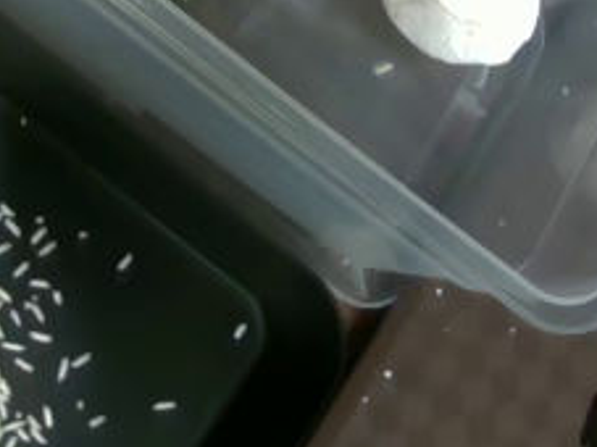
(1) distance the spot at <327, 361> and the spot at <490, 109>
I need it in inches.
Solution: 4.6 in
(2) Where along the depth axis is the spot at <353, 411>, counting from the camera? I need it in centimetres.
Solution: 31.1 cm
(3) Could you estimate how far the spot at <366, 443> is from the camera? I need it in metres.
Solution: 0.313 m
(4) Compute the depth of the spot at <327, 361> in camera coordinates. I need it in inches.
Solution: 11.1 in
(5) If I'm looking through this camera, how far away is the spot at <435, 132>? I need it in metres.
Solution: 0.321 m
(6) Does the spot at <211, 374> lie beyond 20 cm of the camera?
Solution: yes
